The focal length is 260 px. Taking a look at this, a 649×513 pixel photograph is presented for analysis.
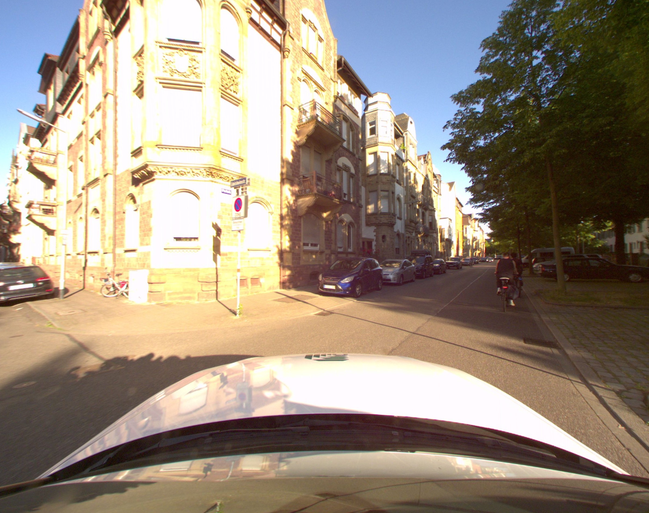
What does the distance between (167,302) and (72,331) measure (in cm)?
291

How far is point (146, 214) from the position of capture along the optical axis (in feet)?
31.0

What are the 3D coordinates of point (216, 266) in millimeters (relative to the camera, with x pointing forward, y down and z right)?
(9617, 363, -3937)

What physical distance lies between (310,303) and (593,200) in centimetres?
1172

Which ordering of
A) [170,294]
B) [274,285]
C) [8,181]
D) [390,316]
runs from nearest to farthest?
[390,316], [170,294], [274,285], [8,181]

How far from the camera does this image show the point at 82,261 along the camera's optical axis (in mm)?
13699

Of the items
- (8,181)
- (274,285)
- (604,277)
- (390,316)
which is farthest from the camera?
(8,181)

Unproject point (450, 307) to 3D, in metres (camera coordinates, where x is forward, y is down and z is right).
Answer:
(8.41, 1.61, 4.01)

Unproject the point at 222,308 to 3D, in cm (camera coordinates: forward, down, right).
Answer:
(809, 158, -312)

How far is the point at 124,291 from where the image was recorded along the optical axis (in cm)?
979

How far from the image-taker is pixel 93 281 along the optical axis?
40.3 ft

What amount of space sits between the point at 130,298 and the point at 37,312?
2.23m

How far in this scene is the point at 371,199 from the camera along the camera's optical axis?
24.6m

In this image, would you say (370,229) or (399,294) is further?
(370,229)

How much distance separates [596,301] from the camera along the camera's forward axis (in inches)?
344

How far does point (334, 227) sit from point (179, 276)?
29.9 ft

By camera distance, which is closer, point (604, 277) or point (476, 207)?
point (604, 277)

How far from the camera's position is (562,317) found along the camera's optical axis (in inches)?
280

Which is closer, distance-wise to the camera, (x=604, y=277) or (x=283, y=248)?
(x=283, y=248)

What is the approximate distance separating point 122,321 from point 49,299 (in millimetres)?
6259

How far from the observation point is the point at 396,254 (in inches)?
1057

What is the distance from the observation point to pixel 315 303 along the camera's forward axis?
927cm

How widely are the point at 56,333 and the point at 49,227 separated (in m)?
18.4
